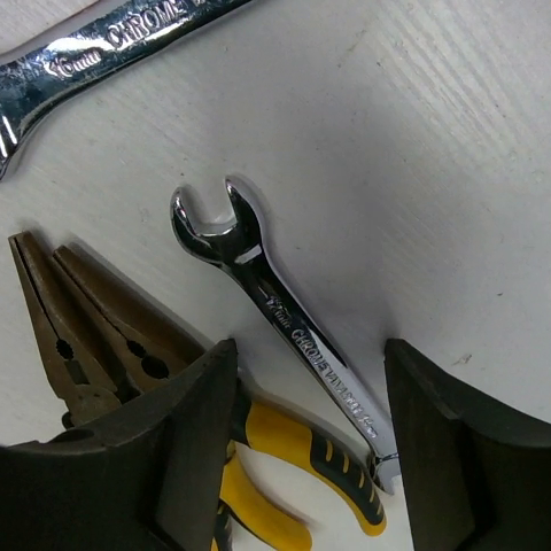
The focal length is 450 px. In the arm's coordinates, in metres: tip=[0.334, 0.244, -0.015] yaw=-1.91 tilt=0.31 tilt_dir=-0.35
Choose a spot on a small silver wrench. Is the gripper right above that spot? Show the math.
Small silver wrench: at (287, 321)
Where the gripper would land: (309, 349)
Gap right in the picture ≈ -0.007 m
Gap up in the picture ≈ 0.013 m
Picture right, in the arm's axes = (cos(yaw), sin(yaw)) = (cos(-1.91), sin(-1.91)) = (-0.333, -0.943)
Picture up, in the arm's axes = (-sin(yaw), cos(yaw)) = (0.943, -0.333)
Move = gap right * picture right + gap up * picture up = -0.007 * (-0.333, -0.943) + 0.013 * (0.943, -0.333) = (0.015, 0.002) m
Goal = tip + move = (0.334, 0.244) + (0.015, 0.002) = (0.349, 0.246) m
Length of the move = sqrt(0.015^2 + 0.002^2) = 0.015 m
Lined up (within 0.02 m)? 0.015 < 0.02, so yes
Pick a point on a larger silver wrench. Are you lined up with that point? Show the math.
Larger silver wrench: at (79, 52)
Where the gripper would land: (309, 349)
Gap right in the picture ≈ -0.051 m
Gap up in the picture ≈ 0.089 m
Picture right, in the arm's axes = (cos(yaw), sin(yaw)) = (cos(-1.91), sin(-1.91)) = (-0.333, -0.943)
Picture up, in the arm's axes = (-sin(yaw), cos(yaw)) = (0.943, -0.333)
Move = gap right * picture right + gap up * picture up = -0.051 * (-0.333, -0.943) + 0.089 * (0.943, -0.333) = (0.101, 0.018) m
Goal = tip + move = (0.334, 0.244) + (0.101, 0.018) = (0.435, 0.262) m
Length of the move = sqrt(0.101^2 + 0.018^2) = 0.103 m
Lined up (within 0.02 m)? 0.103 >= 0.02, so no
